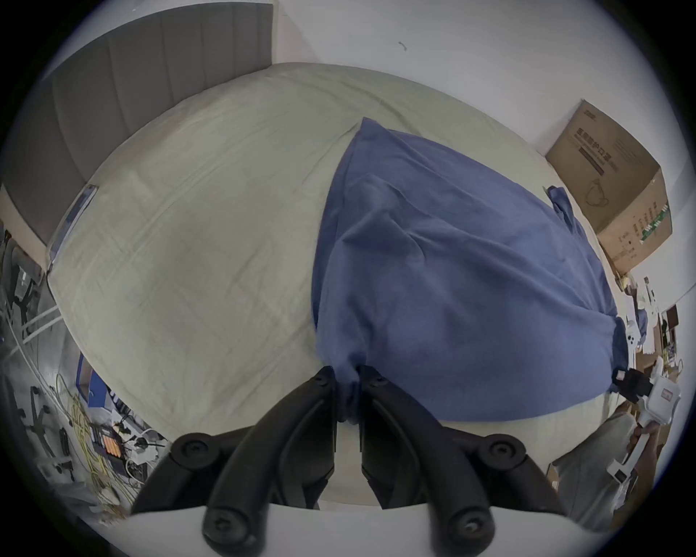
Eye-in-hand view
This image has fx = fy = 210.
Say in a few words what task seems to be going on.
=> Folding or spreading cloth on a bed
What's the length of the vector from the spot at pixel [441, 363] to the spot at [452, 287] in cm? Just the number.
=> 5.9
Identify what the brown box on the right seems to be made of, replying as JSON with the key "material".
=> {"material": "cardboard"}
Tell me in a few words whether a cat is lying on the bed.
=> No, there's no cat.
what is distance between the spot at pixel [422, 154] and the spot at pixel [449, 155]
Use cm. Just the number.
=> 5.4
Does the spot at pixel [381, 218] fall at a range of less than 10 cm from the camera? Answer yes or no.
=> No.
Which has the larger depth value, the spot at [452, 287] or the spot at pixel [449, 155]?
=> spot at pixel [449, 155]
